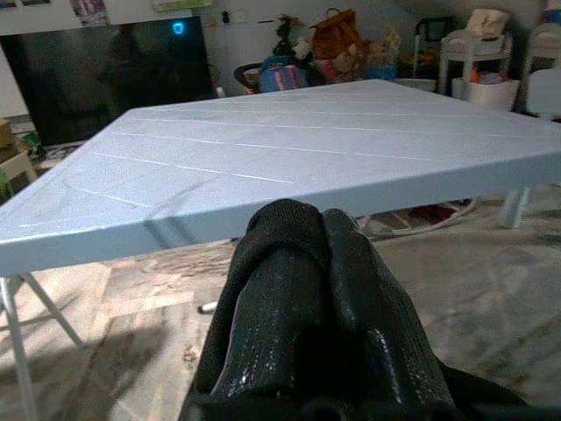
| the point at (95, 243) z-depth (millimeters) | 349 |
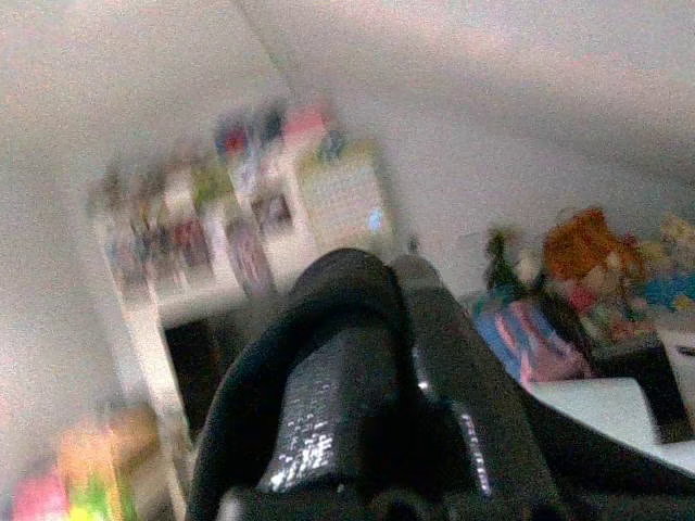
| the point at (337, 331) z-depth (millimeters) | 63 |
